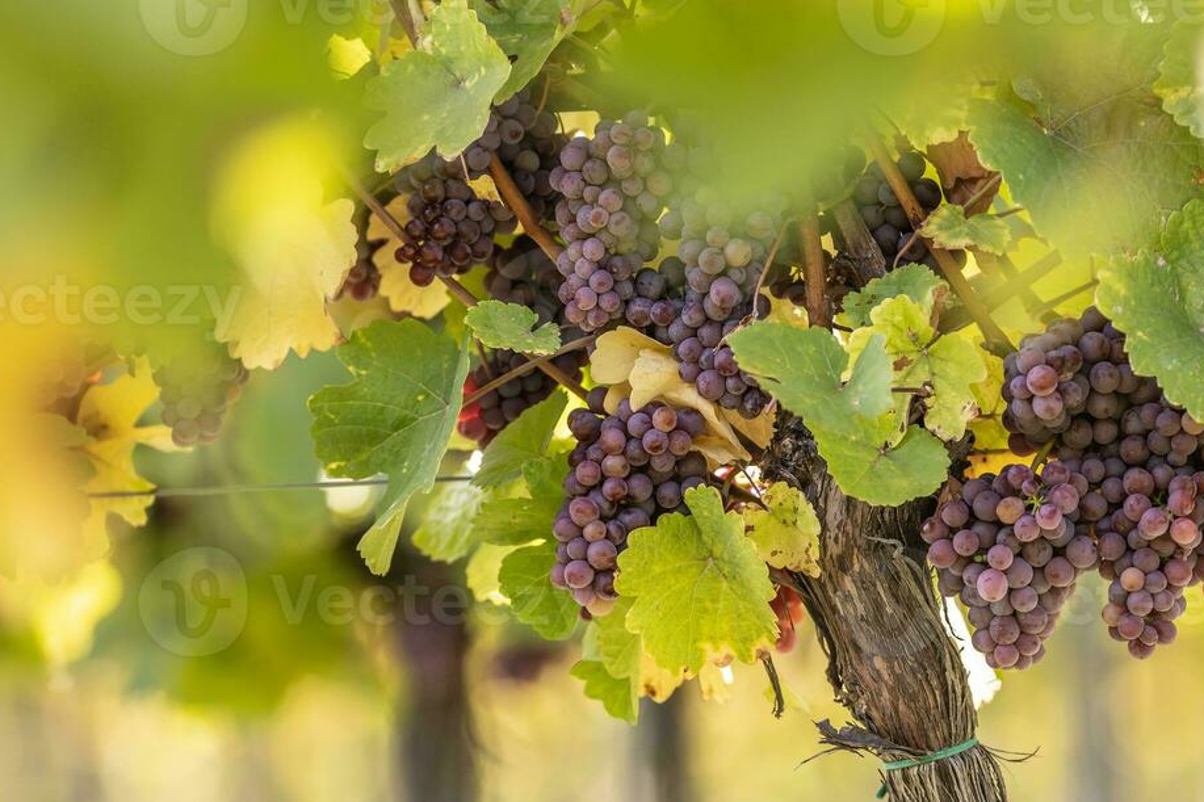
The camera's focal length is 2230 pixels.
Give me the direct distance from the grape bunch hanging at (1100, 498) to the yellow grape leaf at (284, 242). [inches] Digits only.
14.2
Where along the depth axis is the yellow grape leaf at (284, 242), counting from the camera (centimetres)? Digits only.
94.8
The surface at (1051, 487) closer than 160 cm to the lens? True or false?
true
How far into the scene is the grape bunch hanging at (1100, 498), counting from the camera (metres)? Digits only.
0.930
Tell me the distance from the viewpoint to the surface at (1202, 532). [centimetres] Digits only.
94.2
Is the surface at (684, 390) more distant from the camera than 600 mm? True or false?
true
